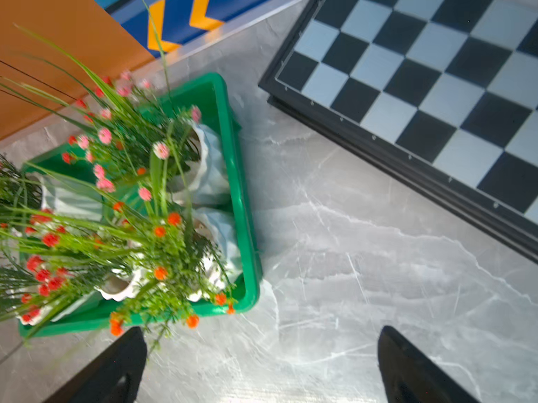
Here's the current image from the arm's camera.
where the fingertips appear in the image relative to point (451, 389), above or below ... Above
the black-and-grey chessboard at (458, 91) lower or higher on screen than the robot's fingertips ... Higher
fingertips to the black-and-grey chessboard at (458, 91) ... Right 171 millimetres, up 79 millimetres, forward 164 millimetres
